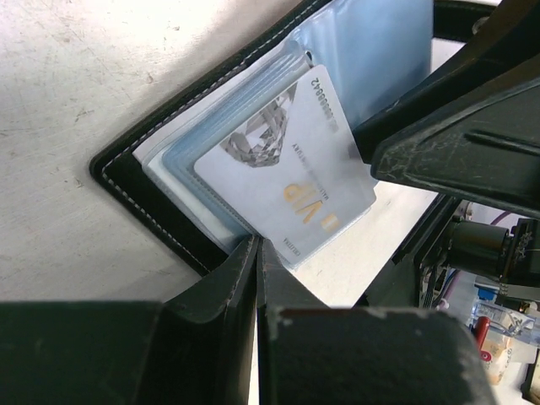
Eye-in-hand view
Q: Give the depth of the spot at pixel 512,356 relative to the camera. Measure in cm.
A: 76.0
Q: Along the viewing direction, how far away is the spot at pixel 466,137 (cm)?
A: 11.5
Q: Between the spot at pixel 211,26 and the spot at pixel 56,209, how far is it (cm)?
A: 8.1
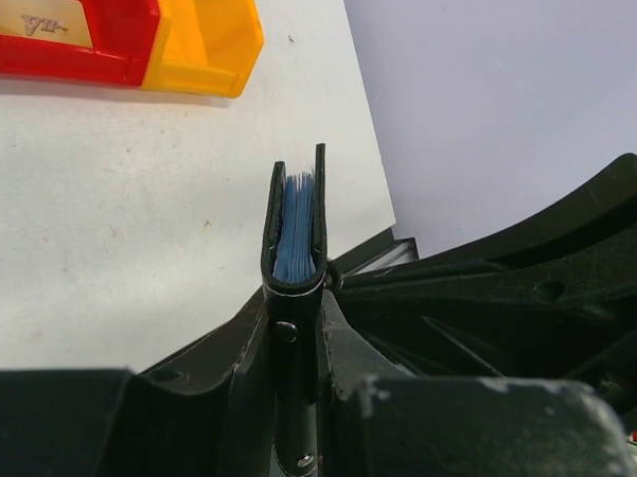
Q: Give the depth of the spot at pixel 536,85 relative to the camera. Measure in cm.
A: 63.2
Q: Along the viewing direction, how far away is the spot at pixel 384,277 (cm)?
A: 16.6
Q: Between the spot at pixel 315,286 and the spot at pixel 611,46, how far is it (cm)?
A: 67.4
